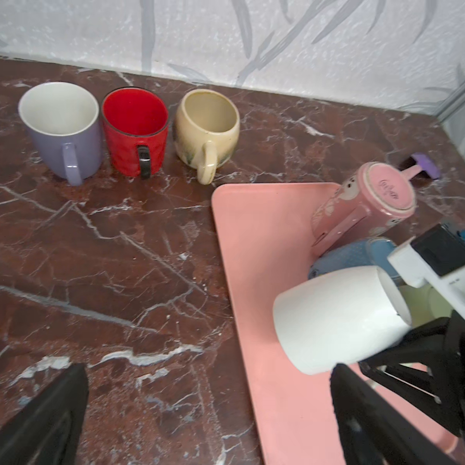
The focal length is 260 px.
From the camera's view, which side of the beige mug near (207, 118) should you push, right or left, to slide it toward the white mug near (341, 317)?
left

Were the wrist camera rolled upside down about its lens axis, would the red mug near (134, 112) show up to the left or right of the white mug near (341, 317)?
right

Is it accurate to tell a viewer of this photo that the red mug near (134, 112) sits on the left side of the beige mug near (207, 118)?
yes

